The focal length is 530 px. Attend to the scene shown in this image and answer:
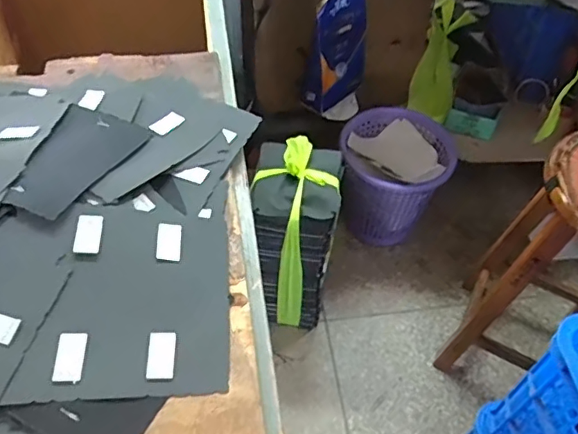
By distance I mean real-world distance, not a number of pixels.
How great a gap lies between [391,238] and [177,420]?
1155 mm

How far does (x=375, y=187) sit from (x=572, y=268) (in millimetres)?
618

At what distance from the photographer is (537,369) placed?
2.252 feet

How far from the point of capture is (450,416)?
1205 mm

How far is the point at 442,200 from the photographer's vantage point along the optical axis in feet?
5.33

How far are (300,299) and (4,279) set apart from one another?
2.736 feet

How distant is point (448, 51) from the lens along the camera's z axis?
1.87m

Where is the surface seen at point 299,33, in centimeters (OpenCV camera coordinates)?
(3.1, -57.0, 166.0)

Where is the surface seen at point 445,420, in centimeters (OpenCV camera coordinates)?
(35.4, 45.8, 120.3)

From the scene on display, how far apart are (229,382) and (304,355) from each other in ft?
2.89

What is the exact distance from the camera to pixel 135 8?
114.6cm

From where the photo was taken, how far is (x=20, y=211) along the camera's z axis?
18.15 inches

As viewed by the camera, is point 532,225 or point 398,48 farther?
point 398,48

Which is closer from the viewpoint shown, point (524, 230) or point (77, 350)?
point (77, 350)

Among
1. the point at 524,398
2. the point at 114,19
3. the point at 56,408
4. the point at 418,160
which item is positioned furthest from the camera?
the point at 418,160

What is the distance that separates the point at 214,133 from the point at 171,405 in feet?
1.00

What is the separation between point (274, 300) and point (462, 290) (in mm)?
519

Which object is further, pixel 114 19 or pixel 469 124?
pixel 469 124

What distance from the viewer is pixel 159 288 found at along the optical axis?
44.9cm

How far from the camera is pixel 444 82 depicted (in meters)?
1.80

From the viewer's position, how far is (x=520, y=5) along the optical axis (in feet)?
4.87

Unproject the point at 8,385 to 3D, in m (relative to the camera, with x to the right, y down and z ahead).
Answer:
(-0.206, 0.124, 0.392)

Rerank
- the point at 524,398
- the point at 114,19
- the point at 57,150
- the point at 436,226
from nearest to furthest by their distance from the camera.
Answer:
the point at 57,150 < the point at 524,398 < the point at 114,19 < the point at 436,226
